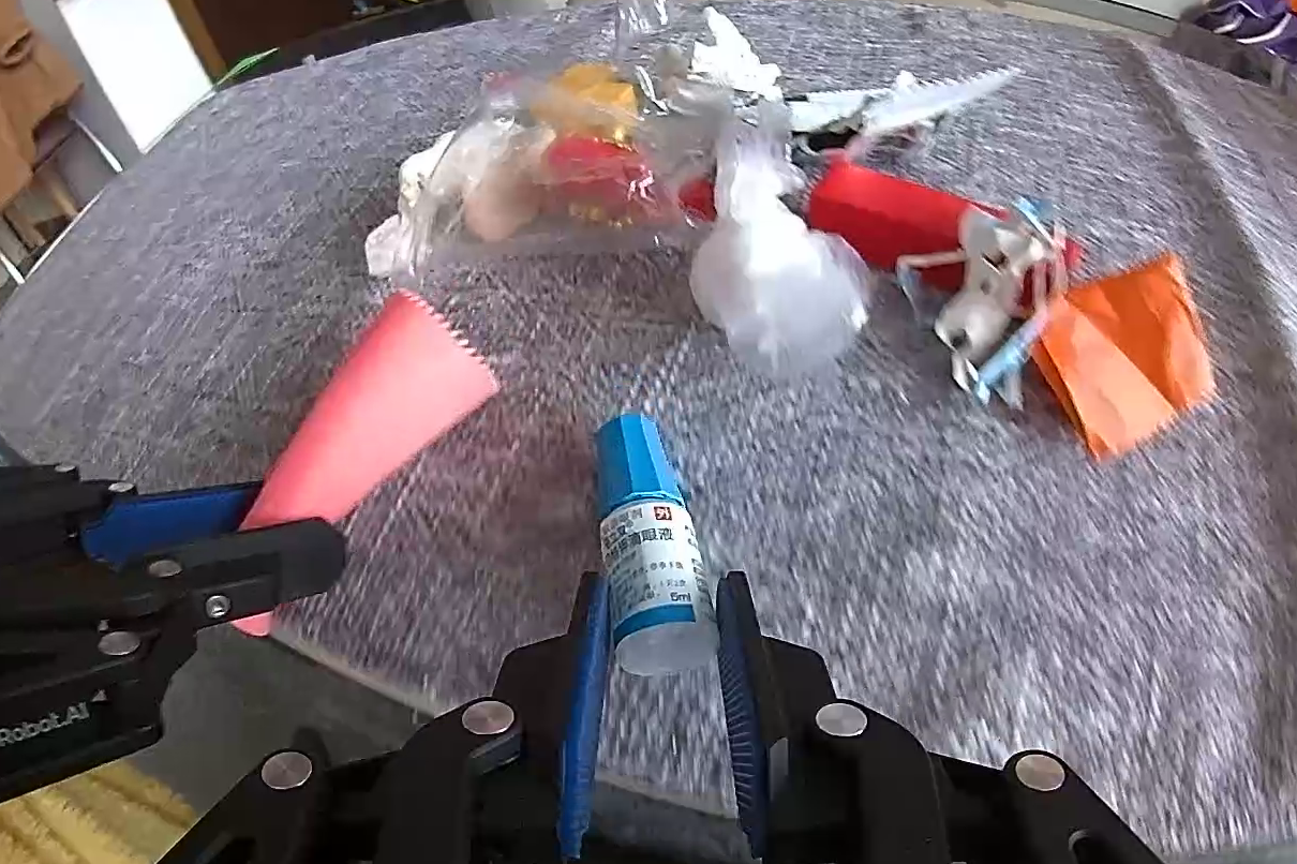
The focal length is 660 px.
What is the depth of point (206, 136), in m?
0.425
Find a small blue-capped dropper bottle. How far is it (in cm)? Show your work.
Position in the image: (659, 597)
Edge pixels: (601, 553), (696, 534)
Size in pixels = √((696 − 601)² + (553 − 534)²) = 97 px
Actual size ≈ 1.8 cm
Distance = focal length × actual size / size in pixels = 660 × 1.8 / 97 = 12.2 cm
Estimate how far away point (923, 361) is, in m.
0.161
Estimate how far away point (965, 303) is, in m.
0.153
